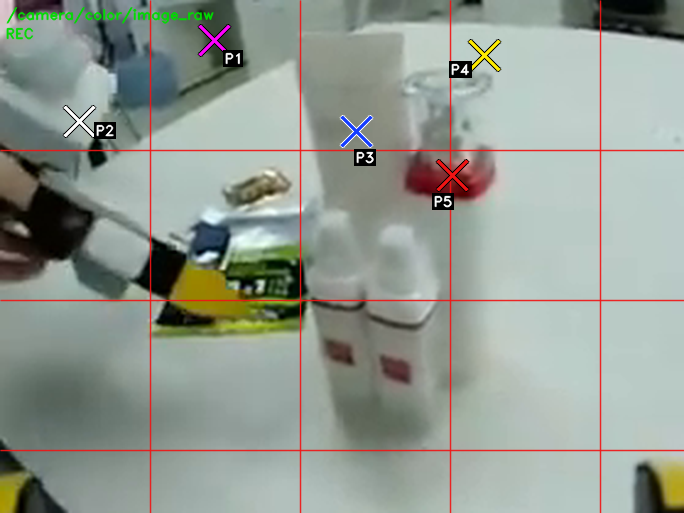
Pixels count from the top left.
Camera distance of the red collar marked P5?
0.219 metres
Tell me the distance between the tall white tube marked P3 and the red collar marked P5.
0.052 metres
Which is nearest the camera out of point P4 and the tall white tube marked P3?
the tall white tube marked P3
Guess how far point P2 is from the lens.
0.233 metres
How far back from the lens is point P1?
3.698 metres
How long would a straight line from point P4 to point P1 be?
3.400 metres
